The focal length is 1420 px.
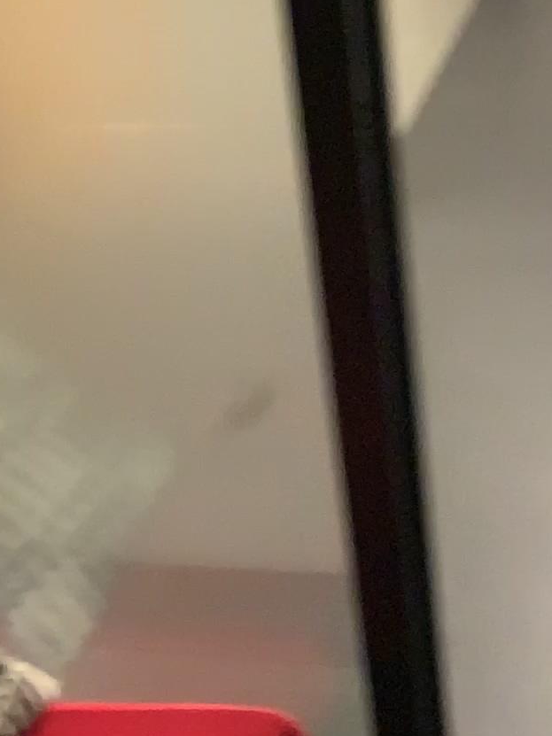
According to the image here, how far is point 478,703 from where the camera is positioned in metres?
2.10

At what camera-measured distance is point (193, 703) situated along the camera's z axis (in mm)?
1701

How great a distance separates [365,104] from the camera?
1.31 meters

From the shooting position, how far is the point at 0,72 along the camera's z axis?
144 cm

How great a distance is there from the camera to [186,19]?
1.36 metres

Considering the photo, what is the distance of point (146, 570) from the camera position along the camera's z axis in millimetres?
1866

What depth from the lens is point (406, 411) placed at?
58.1 inches

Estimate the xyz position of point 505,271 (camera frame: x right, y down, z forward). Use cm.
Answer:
(56, -24, 346)

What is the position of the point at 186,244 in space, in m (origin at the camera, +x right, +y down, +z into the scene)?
(-0.09, -0.13, 1.48)

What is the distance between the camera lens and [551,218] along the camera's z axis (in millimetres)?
3718

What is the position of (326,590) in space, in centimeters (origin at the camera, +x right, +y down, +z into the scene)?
(6, 28, 179)

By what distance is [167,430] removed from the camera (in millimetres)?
1669
